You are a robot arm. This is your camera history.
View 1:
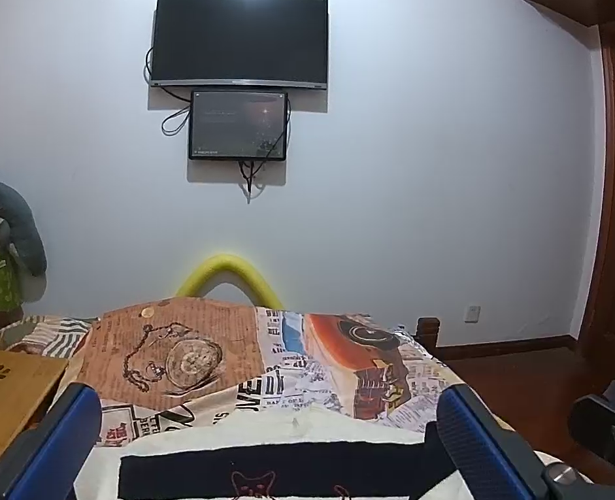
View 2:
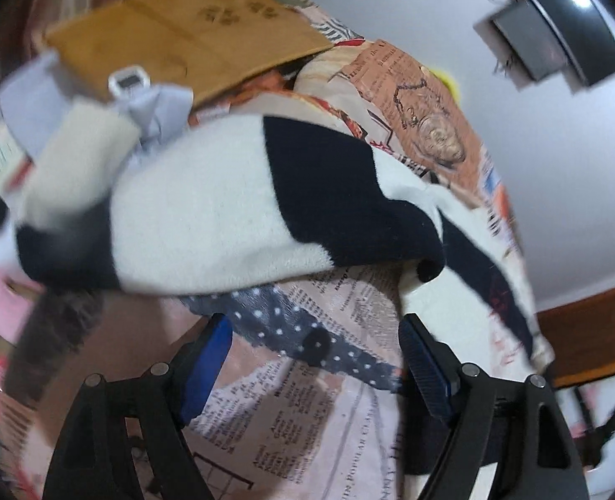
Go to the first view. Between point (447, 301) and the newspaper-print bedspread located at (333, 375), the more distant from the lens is point (447, 301).
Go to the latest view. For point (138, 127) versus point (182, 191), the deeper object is point (138, 127).
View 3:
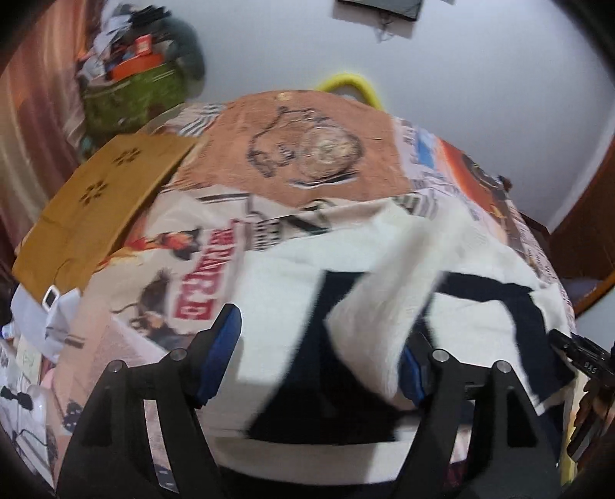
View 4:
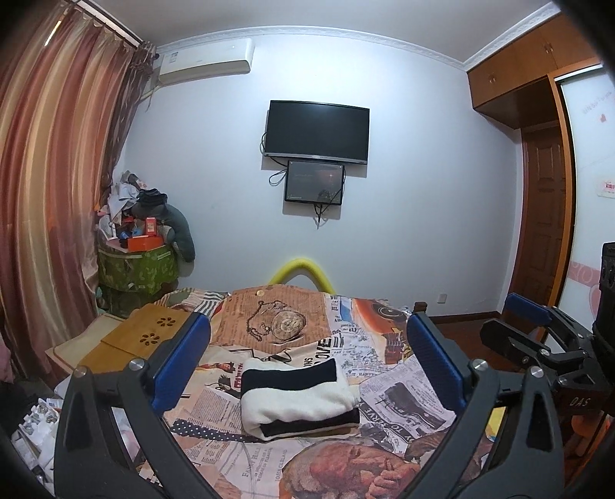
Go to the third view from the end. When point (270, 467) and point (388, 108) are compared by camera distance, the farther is point (388, 108).
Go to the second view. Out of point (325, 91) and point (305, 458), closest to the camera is point (305, 458).
